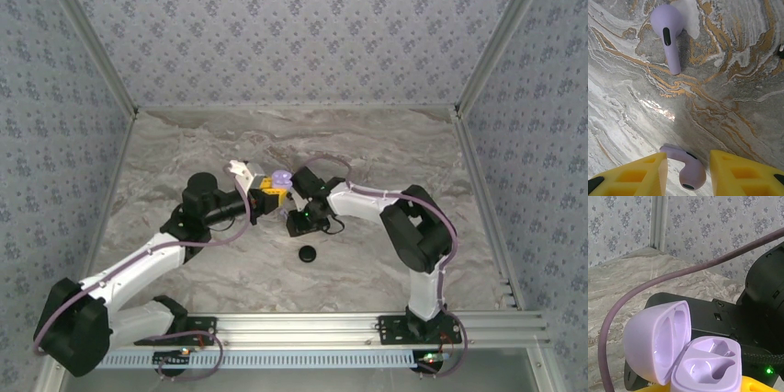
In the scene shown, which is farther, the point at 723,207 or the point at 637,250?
the point at 637,250

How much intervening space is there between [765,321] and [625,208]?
0.676 metres

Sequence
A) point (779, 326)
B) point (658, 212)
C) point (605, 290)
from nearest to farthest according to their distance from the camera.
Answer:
point (779, 326), point (605, 290), point (658, 212)

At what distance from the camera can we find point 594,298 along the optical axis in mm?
542

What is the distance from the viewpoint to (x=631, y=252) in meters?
0.791

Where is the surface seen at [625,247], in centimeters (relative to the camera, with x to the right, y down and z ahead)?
(-20.1, -15.4, 78.4)

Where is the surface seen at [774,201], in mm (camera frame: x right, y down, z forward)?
(249, -258, 636)

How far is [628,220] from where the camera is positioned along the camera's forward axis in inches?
29.77

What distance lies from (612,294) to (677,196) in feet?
1.400

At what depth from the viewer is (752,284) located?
176 mm

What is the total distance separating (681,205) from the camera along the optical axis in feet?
2.617

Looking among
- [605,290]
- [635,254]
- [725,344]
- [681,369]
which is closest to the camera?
[681,369]

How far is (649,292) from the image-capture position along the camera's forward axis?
0.591m

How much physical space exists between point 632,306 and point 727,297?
249 mm

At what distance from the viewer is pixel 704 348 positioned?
8.9 cm

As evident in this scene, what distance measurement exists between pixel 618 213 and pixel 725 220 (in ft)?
1.071

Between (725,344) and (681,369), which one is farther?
(725,344)

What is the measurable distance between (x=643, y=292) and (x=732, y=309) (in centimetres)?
42.9

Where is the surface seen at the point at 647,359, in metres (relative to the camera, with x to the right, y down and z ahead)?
(-0.010, 0.017, 0.061)

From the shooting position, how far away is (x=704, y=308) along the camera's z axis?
0.549ft

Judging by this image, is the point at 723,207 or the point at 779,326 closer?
the point at 779,326

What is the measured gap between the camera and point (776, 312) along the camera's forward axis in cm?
14.4

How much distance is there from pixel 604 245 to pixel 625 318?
30.8 cm
